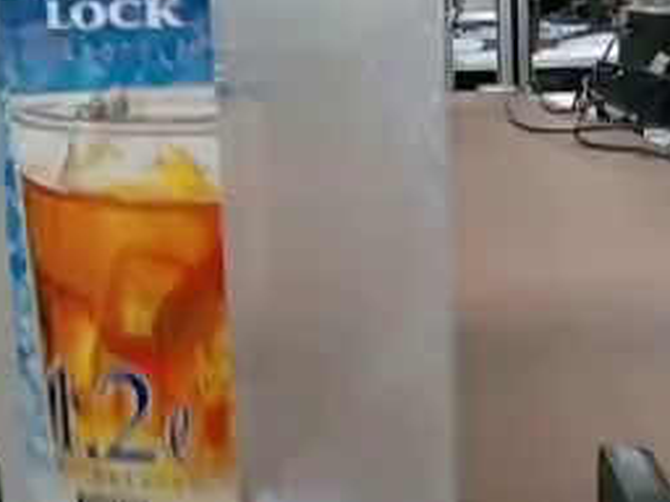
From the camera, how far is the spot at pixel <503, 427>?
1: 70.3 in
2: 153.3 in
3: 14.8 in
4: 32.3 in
3
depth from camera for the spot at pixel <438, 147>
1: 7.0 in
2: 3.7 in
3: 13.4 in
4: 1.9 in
1
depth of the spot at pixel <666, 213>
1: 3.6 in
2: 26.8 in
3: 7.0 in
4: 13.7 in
2
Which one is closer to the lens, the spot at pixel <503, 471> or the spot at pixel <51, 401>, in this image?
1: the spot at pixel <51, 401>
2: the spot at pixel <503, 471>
1
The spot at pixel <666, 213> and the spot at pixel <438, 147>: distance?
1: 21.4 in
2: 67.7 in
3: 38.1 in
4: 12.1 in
1
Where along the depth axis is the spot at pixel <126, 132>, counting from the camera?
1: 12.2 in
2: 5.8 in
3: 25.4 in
2
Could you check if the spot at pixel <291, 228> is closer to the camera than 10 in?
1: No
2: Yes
2
